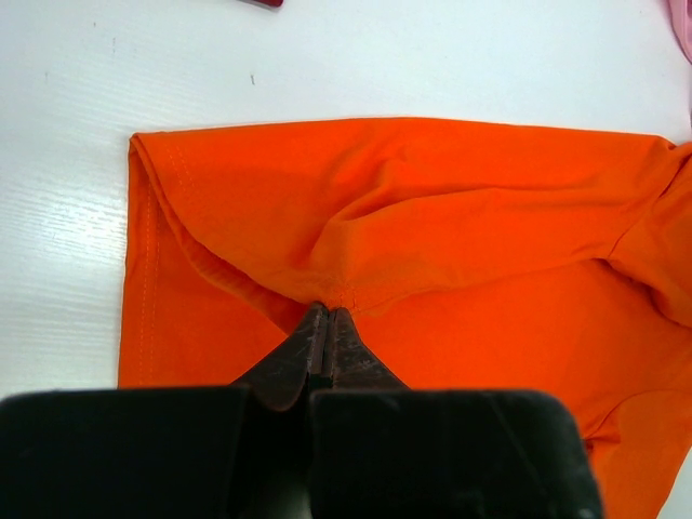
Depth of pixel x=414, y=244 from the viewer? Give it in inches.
12.1 inches
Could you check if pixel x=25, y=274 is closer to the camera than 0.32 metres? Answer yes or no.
yes
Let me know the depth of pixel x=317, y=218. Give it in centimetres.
28.3 centimetres
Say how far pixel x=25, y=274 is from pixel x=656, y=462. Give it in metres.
0.564 metres
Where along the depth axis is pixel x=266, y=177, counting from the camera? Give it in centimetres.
27.5 centimetres
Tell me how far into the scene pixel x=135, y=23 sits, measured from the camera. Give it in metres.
0.252 metres
